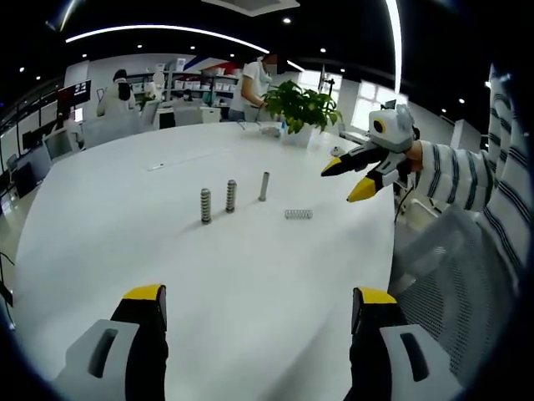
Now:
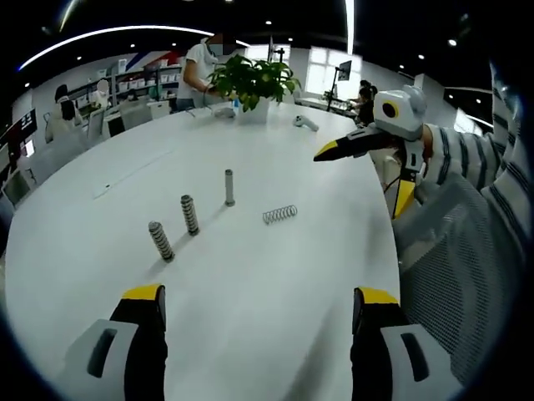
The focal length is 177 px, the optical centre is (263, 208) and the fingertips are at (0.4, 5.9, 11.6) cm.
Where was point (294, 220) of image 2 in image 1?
[309, 222]
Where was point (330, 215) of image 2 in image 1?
[340, 224]
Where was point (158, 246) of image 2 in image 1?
[202, 209]
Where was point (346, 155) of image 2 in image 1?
[349, 170]
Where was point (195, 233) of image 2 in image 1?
[231, 211]
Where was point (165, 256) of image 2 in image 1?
[204, 218]
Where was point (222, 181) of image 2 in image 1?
[260, 181]
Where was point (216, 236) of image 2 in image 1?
[246, 219]
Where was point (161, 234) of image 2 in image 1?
[208, 200]
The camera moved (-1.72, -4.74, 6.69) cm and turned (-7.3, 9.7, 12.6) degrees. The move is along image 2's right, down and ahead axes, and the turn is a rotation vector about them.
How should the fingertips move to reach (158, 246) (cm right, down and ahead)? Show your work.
Match in image 1: (202, 209)
Lens distortion: too large to triangulate
Depth ≈ 16.7 cm
Right of the camera ≈ -11.6 cm
Down from the camera ≈ 4.3 cm
Offset = (right, down, depth) − fingertips = (-11.6, 4.3, 16.7) − (0.4, 5.9, 11.6) = (-12.0, -1.6, 5.1) cm
Between the fingers? no
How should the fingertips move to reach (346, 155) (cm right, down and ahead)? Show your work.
Match in image 1: (349, 170)
Lens distortion: too large to triangulate
Depth ≈ 25.1 cm
Right of the camera ≈ 13.3 cm
Down from the camera ≈ -8.3 cm
Offset = (right, down, depth) − fingertips = (13.3, -8.3, 25.1) − (0.4, 5.9, 11.6) = (12.9, -14.2, 13.5) cm
Between the fingers? no
